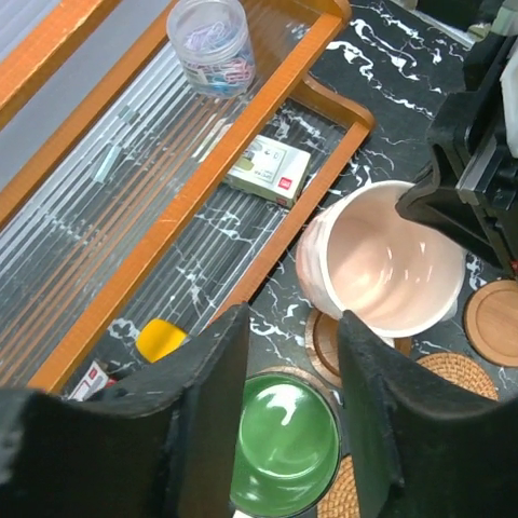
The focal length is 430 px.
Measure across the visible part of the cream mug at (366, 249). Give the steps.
Actual size ≈ 8.7 cm
Edges: (332, 205), (427, 327)
Apparent size = √((427 - 332)² + (327 - 205)²) = 155 px
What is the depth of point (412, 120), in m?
0.508
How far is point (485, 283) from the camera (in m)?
0.449
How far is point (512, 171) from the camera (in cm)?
13.7
